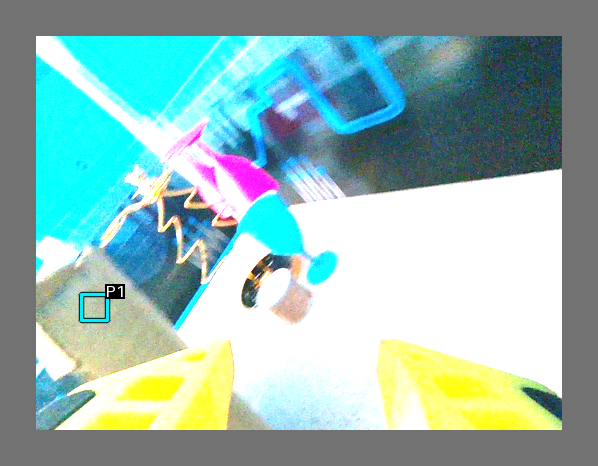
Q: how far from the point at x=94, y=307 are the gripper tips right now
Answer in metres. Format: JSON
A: {"result_m": 0.128}
